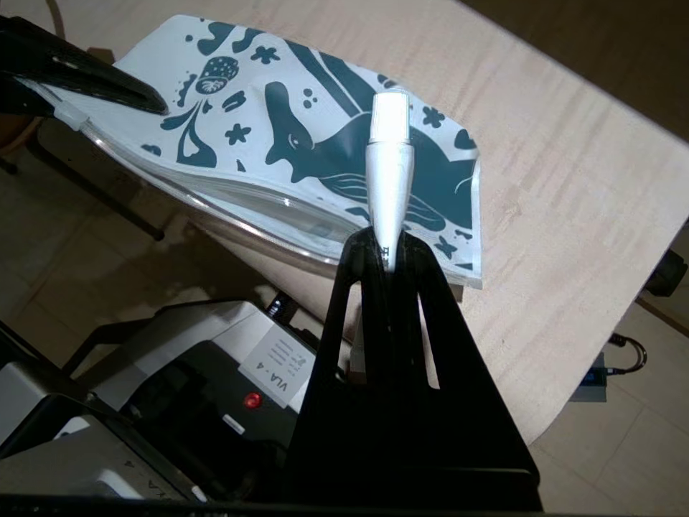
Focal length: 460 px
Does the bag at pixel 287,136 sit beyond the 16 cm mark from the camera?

yes

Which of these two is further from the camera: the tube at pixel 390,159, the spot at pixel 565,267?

My answer is the spot at pixel 565,267.

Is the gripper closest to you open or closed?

It is closed around something.

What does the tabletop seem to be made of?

It seems to be made of light-coloured wood.

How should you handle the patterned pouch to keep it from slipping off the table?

Hold it steady by its edge.

